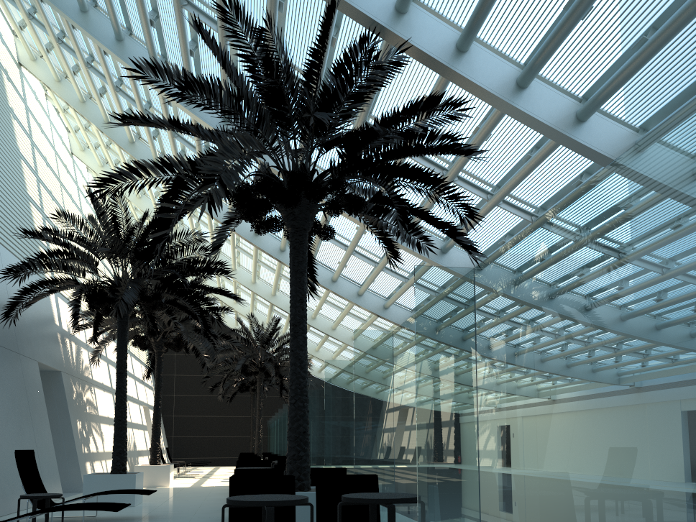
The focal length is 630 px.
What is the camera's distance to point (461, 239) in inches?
351

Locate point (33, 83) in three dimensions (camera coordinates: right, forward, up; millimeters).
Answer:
(-10461, 22455, 5781)

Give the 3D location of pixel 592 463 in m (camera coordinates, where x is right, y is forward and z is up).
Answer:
(1.31, 3.20, -1.07)

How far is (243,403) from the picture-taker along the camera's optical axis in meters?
37.1

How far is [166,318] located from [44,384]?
13.0 ft

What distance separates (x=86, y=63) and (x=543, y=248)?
17020 millimetres

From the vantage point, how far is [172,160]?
28.2ft

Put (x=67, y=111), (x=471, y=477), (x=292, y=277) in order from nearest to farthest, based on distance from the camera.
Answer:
(x=471, y=477) → (x=292, y=277) → (x=67, y=111)

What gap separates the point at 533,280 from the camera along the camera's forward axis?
4126 mm

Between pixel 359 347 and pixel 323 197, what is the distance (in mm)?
2294

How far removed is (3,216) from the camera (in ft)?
49.3

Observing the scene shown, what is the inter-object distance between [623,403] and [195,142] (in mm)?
15469

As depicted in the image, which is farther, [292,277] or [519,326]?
[292,277]

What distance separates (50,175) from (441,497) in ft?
66.9

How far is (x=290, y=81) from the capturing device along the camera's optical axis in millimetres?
7454

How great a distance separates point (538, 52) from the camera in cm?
858

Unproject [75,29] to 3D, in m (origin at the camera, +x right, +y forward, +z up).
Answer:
(-6.71, 16.85, 5.57)

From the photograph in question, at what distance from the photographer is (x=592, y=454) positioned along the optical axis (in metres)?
3.22

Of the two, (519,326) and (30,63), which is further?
(30,63)

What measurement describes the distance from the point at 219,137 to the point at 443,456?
17.8 feet

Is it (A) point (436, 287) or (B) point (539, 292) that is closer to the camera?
(B) point (539, 292)

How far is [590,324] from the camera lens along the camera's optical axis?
3382 millimetres

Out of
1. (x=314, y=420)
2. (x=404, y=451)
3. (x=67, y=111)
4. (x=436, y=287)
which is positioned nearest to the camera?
(x=436, y=287)
